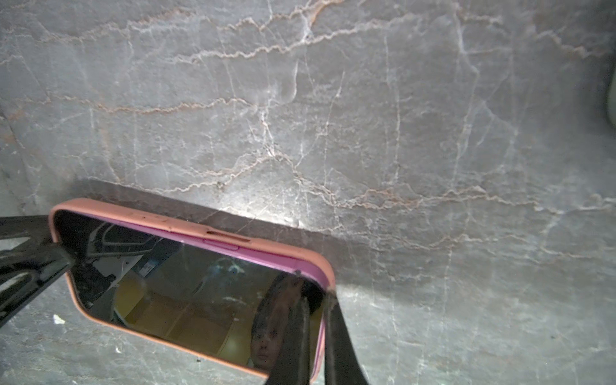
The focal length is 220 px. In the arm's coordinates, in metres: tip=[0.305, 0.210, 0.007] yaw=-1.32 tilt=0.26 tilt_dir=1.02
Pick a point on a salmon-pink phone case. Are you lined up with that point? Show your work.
Salmon-pink phone case: pixel (287, 258)
Where the gripper would land: (319, 283)
Offset right in the picture ≈ -0.013 m
Offset up in the picture ≈ 0.017 m
Picture right, in the arm's axes = (cos(yaw), sin(yaw)) = (cos(-1.32), sin(-1.32)) = (0.248, -0.969)
Picture up, in the arm's axes = (-sin(yaw), cos(yaw)) = (0.969, 0.248)
Move = offset right × picture right + offset up × picture up = -0.013 × (0.248, -0.969) + 0.017 × (0.969, 0.248) = (0.013, 0.017) m
New position = tip + move = (0.305, 0.210) + (0.013, 0.017) = (0.318, 0.227) m
Distance to move = √(0.013² + 0.017²) = 0.021 m
Lined up (within 0.02 m)? 0.021 ≥ 0.02, so no
